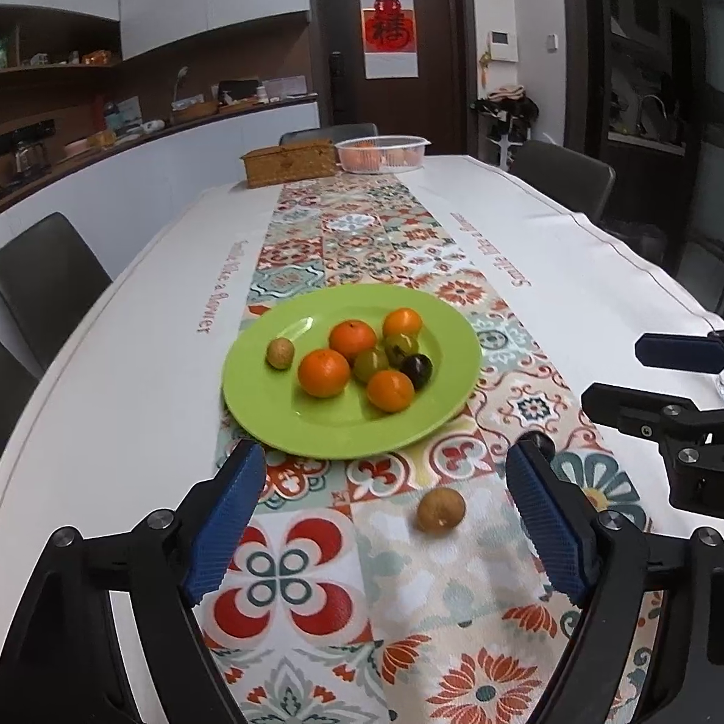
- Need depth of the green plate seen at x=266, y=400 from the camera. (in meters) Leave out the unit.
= 0.29
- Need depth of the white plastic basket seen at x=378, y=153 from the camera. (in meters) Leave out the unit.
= 0.88
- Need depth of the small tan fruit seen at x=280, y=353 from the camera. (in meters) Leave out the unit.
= 0.31
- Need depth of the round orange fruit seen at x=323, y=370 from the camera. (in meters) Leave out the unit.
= 0.28
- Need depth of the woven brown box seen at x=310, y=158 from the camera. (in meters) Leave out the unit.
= 0.92
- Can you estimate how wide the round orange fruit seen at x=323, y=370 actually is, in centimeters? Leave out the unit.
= 4
